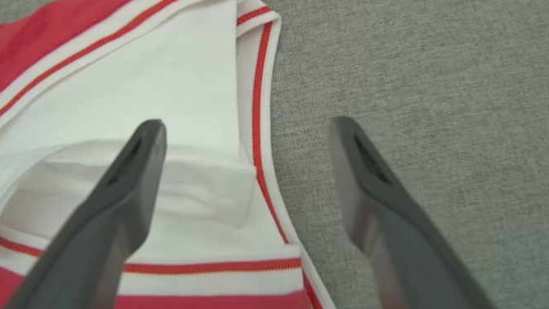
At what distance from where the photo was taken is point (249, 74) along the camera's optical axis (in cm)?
17.5

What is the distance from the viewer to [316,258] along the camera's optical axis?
16.5 centimetres

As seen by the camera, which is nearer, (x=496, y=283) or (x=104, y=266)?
(x=104, y=266)

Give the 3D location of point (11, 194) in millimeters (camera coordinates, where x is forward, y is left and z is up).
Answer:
(150, 100, -16)

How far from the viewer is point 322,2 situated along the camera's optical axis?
185mm

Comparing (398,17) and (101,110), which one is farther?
(398,17)

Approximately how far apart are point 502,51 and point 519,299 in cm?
9.4

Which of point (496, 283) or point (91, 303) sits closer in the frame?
point (91, 303)

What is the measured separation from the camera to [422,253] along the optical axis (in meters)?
0.074

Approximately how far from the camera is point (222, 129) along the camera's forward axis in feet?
0.520

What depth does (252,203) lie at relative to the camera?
156 millimetres

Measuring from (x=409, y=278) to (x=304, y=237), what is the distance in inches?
3.77

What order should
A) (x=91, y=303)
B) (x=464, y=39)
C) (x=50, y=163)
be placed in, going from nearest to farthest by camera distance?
(x=91, y=303), (x=50, y=163), (x=464, y=39)

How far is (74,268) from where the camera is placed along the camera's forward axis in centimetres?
6.7

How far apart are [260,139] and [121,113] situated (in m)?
0.057

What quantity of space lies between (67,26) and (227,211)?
0.104m

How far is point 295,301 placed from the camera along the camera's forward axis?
150 millimetres

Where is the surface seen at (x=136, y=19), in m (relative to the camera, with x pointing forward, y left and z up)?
(0.158, 0.056, 0.055)

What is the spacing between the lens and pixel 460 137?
0.552 ft

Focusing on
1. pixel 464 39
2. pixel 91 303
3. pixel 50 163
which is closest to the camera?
pixel 91 303

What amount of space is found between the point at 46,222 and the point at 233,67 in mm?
98

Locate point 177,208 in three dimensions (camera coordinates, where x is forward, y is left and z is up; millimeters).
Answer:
(156, 37, -20)
